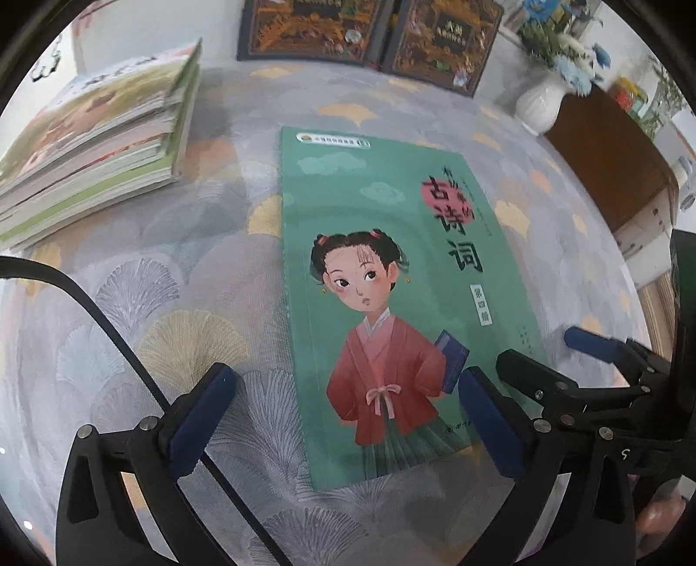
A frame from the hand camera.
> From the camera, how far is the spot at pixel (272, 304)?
4.6 inches
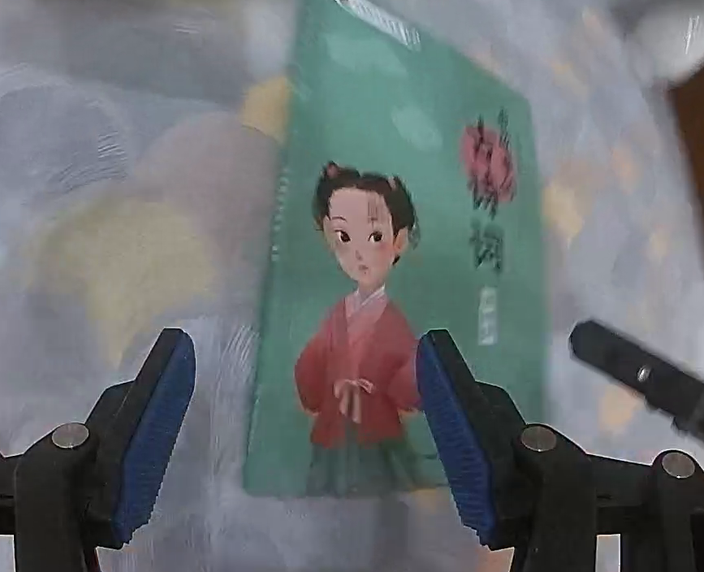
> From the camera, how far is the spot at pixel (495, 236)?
9.3 inches
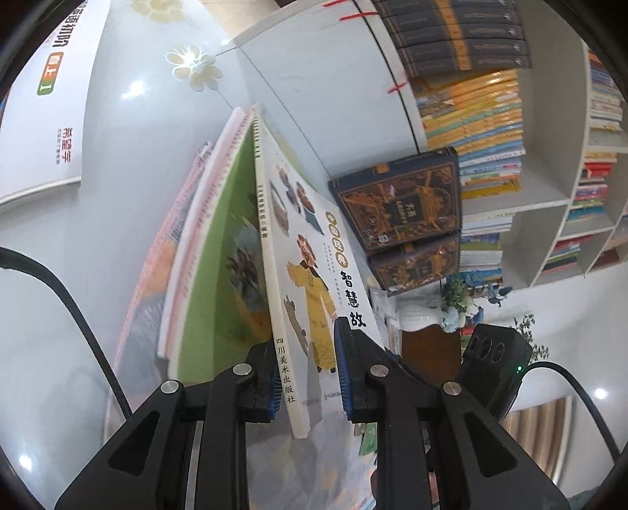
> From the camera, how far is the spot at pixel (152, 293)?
4.7 inches
